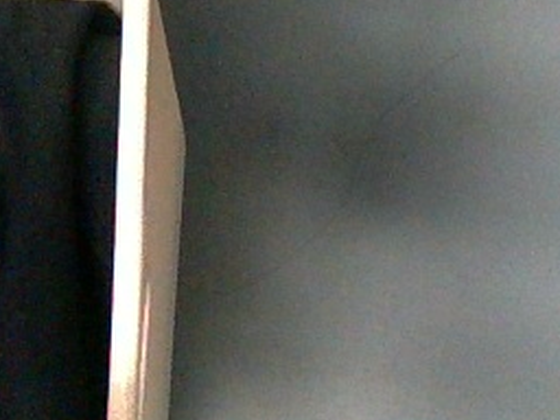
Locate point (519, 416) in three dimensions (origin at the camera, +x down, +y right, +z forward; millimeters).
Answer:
(75, 87, 317)

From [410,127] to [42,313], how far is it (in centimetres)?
15.5

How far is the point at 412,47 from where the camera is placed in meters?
0.321

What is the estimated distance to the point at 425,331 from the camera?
317mm

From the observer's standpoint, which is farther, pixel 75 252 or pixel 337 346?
pixel 337 346

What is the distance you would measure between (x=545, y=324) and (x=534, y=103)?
0.265 ft

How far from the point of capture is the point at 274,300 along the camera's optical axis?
1.039ft

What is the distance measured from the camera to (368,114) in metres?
0.320

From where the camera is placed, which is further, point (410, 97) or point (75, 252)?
point (410, 97)

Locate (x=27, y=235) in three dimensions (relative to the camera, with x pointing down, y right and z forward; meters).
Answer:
(0.007, -0.067, 0.230)

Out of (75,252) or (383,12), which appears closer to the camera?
(75,252)

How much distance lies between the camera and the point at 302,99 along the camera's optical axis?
0.319 meters

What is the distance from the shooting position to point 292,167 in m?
0.318

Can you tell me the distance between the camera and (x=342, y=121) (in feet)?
1.048

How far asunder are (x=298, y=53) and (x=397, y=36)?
0.120 ft

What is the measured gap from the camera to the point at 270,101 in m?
0.319

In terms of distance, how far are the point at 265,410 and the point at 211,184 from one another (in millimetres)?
84

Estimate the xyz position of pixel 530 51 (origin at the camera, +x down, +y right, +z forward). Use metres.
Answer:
(-0.058, 0.092, 0.322)

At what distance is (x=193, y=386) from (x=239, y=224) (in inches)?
2.40

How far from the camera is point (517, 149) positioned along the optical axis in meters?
0.320
